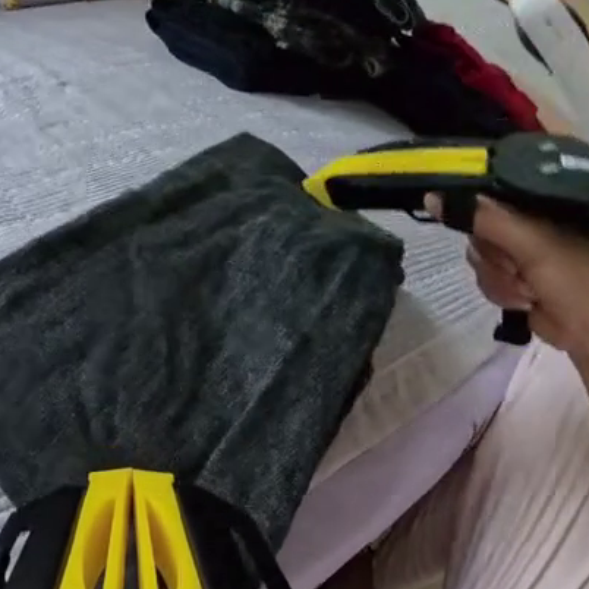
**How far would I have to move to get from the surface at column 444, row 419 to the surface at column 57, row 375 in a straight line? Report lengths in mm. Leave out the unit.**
343

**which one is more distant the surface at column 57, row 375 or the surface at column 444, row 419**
surface at column 444, row 419

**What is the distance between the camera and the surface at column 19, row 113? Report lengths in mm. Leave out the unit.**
570

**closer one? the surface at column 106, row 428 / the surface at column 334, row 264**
surface at column 106, row 428

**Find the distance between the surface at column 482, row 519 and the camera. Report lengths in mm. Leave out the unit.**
412

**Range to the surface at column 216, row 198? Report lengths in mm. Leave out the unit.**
369

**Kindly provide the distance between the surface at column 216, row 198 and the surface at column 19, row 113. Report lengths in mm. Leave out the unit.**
457

